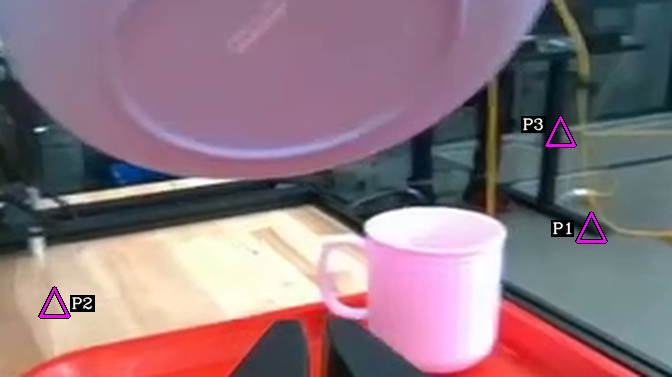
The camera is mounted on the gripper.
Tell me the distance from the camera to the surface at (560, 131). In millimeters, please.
About 3868 millimeters from the camera.

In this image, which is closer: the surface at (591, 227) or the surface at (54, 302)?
The surface at (54, 302) is closer to the camera.

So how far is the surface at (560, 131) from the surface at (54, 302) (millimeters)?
The distance is about 3567 millimeters.

